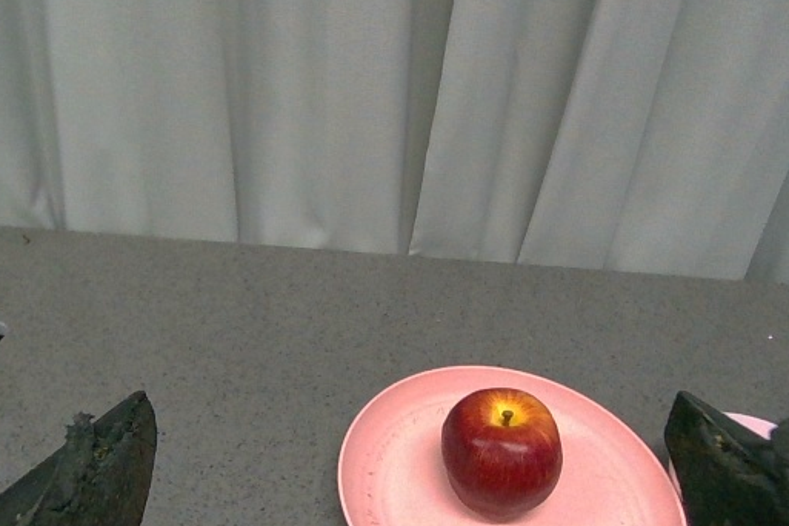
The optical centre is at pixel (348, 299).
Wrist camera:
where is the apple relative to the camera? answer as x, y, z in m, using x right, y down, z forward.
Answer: (0.094, 0.086, 0.377)
